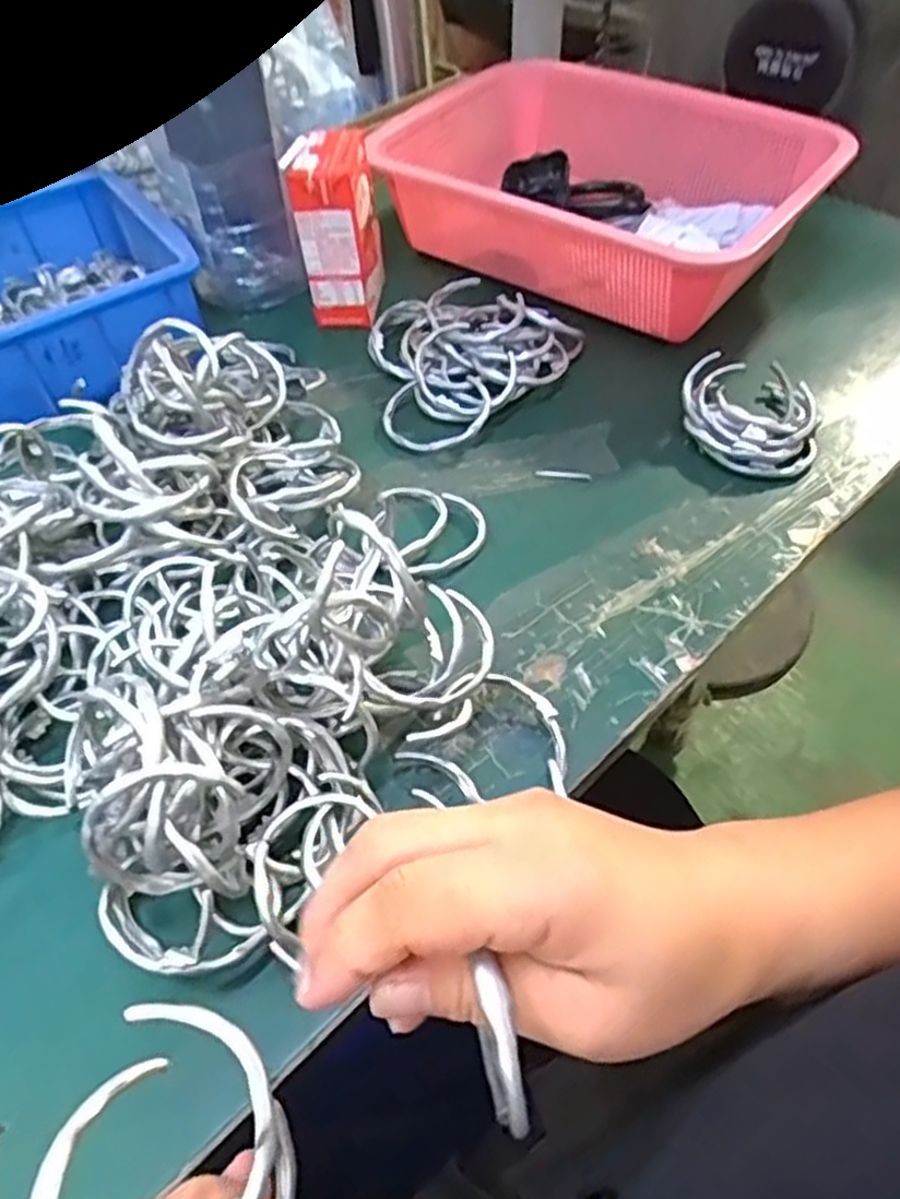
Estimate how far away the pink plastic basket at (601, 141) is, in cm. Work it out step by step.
Endpoints: (367, 135), (783, 241)
True span ≈ 31.2 cm
Span in pixels = √((783 - 367)² + (241 - 135)²) = 429 px
Focal length ≈ 810 px
Depth = focal length · true span / span in pixels = 810 · 31.2 / 429 = 58.9 cm
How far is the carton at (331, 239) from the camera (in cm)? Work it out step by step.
Endpoints: (318, 130), (353, 327)
True span ≈ 13.7 cm
Span in pixels = √((353 - 318)² + (327 - 130)²) = 200 px
Depth = focal length · true span / span in pixels = 810 · 13.7 / 200 = 55.5 cm
